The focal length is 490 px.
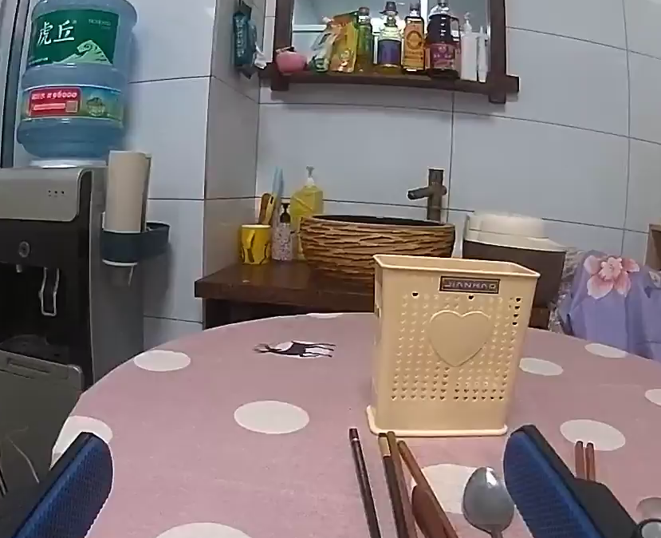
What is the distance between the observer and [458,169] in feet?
4.66

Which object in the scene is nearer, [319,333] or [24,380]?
[319,333]

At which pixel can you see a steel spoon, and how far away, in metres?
(490, 508), 0.294 metres

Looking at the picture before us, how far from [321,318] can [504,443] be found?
44.7cm

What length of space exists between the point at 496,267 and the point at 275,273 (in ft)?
2.63

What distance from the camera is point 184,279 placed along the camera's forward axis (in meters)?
1.16

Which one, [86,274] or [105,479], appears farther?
[86,274]

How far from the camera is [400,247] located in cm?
105.3

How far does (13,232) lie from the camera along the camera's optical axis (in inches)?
34.87

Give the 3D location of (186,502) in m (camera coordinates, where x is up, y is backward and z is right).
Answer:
(-0.161, -0.301, -0.099)

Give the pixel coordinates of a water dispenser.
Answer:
[44,268]

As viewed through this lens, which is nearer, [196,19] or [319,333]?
[319,333]

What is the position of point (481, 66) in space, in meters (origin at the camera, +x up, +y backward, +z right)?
(0.593, -1.300, 0.443)

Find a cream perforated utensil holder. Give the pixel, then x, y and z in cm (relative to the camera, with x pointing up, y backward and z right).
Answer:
(452,346), at (-6.6, -40.7, 10.5)

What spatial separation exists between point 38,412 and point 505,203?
139.4cm

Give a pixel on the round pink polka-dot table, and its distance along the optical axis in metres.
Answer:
(227, 524), 0.283 metres

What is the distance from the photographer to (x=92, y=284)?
931mm

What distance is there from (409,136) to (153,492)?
130.1 cm

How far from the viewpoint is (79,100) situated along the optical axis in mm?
897

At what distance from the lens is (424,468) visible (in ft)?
1.21

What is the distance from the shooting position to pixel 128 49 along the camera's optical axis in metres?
1.00
